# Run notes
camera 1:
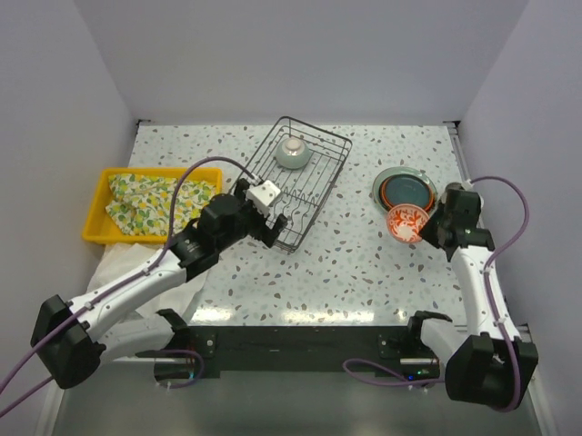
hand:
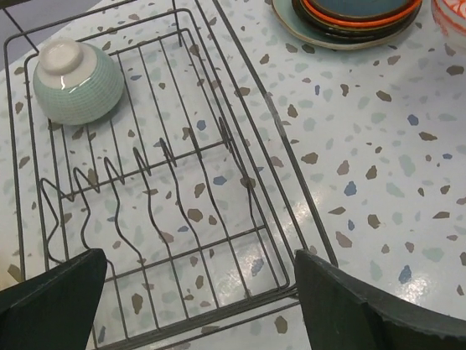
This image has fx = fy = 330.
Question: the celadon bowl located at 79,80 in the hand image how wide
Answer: About 10.2 centimetres

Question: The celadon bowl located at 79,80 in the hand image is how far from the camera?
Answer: About 36.9 centimetres

